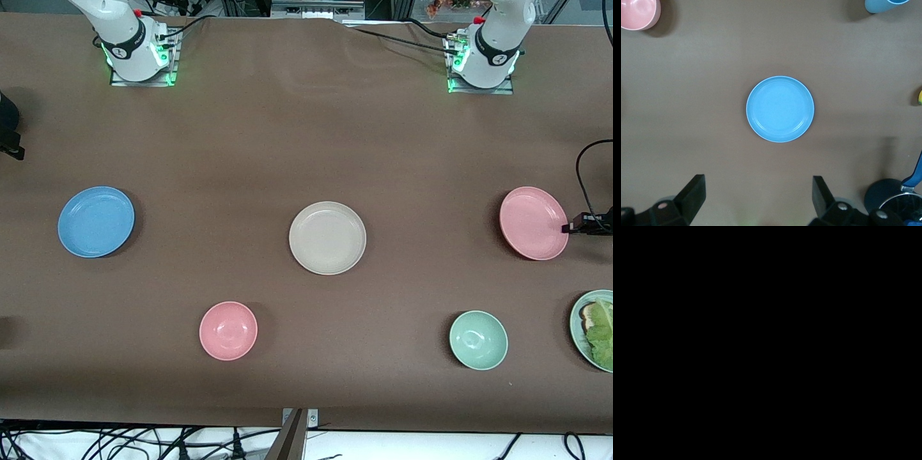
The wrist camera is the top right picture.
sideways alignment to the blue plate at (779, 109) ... right by 3.6 centimeters
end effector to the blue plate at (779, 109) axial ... 39.0 centimeters
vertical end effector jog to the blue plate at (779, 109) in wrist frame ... up by 2.6 centimeters
